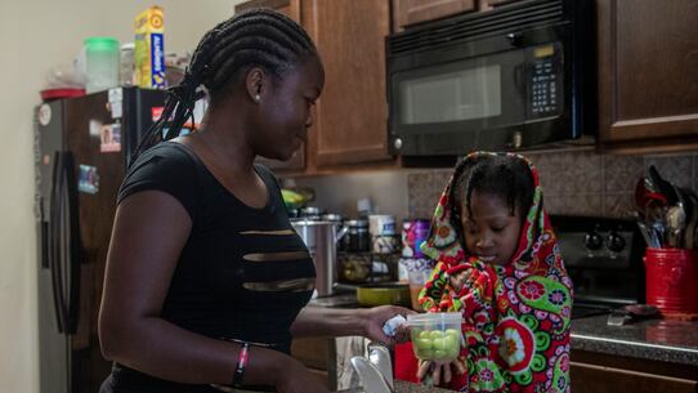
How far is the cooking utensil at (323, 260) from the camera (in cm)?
339.1
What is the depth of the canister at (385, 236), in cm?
349.6
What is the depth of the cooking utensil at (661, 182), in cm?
246.5
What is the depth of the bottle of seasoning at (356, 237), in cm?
360.7
